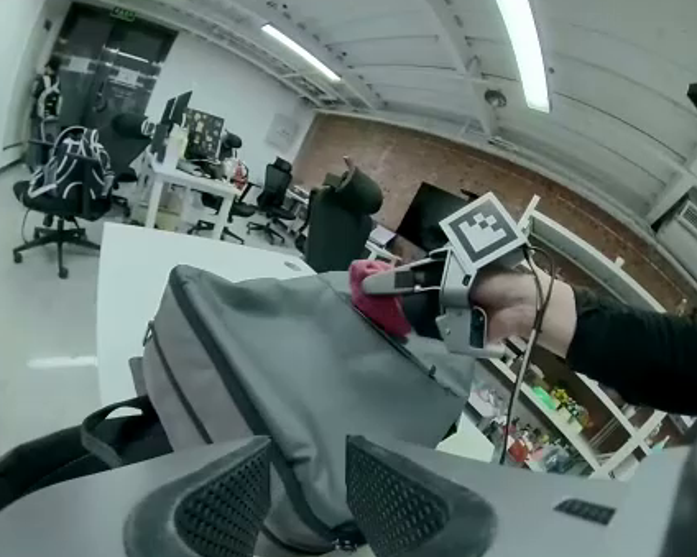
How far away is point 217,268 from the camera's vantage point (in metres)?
0.507

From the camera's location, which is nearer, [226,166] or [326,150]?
[226,166]

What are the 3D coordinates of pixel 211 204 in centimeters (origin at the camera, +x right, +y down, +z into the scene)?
(-150.2, -87.7, 251.0)

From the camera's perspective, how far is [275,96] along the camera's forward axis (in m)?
4.401

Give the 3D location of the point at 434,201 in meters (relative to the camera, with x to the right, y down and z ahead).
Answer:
(1.039, -0.935, 2.970)

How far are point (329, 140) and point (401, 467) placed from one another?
5459 mm

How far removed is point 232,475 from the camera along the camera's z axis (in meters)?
0.058

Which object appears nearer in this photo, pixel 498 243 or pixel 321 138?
pixel 498 243

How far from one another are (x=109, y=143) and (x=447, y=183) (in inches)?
142.32

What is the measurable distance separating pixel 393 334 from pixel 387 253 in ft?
9.409

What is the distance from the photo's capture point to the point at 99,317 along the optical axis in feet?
0.704

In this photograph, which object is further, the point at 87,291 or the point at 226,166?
the point at 226,166

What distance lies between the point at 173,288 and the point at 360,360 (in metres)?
0.200

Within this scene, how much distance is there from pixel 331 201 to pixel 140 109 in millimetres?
4698

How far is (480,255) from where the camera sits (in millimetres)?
238

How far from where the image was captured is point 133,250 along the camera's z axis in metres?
0.384

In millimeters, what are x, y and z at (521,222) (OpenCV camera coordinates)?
(1586, -542, 2114)

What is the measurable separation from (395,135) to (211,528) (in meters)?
4.601

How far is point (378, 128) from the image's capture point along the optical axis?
4.098 metres

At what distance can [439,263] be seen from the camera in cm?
27.4

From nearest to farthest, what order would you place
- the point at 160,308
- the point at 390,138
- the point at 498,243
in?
the point at 160,308
the point at 498,243
the point at 390,138

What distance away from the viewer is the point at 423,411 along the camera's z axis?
0.235 m

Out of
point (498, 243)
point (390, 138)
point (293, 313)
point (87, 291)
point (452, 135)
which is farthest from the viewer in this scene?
point (390, 138)
